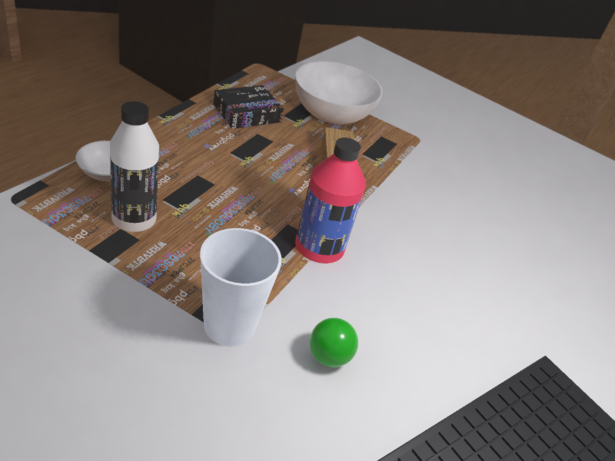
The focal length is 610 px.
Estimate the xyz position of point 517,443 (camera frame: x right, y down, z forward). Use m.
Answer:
(0.216, 0.219, 0.631)

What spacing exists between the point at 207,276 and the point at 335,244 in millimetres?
222

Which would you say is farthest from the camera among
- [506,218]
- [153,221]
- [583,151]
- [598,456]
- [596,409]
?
[583,151]

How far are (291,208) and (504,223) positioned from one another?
333 mm

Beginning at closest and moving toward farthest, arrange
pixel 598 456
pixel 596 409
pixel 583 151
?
pixel 598 456 < pixel 596 409 < pixel 583 151

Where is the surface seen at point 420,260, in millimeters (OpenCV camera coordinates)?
(154, 41, 840)

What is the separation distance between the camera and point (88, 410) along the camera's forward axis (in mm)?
587

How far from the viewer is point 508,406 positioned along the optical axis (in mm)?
667

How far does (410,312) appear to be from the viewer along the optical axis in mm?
764

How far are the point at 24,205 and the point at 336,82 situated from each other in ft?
1.92

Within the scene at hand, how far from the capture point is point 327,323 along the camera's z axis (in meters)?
0.66

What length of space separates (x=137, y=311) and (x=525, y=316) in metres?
0.49

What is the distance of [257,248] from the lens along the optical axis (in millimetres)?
659

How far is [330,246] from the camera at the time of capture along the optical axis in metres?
0.78

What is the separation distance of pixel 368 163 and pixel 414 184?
0.267ft

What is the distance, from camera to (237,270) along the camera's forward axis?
2.236 feet

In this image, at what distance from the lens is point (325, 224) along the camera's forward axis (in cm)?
75.6

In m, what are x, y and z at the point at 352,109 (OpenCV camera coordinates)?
(0.073, -0.197, 1.002)

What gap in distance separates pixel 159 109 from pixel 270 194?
1.83 m

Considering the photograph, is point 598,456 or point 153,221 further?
point 153,221

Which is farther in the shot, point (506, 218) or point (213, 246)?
point (506, 218)

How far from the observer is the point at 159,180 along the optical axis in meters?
0.86
